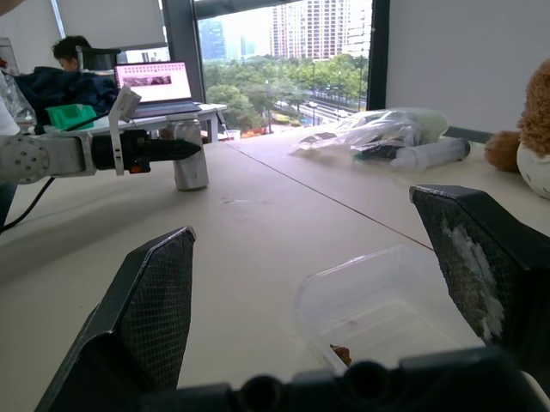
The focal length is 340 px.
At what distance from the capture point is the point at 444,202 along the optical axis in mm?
82

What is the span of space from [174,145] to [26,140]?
17.5cm

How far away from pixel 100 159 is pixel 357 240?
0.337 meters

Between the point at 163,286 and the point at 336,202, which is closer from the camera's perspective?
the point at 163,286

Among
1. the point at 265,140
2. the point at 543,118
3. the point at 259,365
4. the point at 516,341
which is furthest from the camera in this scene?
the point at 265,140

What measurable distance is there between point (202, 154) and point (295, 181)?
155mm

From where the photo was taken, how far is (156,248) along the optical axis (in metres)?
0.080

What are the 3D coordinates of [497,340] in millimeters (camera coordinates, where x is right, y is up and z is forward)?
(44, -26, 64)

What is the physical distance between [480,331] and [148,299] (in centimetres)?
6.9

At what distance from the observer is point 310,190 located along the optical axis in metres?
0.524

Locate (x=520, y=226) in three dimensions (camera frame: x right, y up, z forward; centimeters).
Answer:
(4.9, -0.4, 6.6)

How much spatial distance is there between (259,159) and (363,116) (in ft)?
0.785

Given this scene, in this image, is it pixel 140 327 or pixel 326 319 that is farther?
pixel 326 319

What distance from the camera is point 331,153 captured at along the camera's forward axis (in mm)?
698

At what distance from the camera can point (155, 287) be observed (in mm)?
73

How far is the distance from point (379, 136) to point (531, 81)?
264 mm

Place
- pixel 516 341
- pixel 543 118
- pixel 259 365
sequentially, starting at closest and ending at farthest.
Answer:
pixel 516 341, pixel 259 365, pixel 543 118

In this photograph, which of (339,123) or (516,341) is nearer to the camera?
(516,341)

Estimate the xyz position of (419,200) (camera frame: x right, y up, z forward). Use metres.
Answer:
(0.044, 0.001, 0.098)

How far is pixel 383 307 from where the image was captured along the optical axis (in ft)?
0.886

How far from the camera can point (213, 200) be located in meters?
0.502

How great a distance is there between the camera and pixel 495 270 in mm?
63

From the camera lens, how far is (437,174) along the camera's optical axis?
21.79 inches
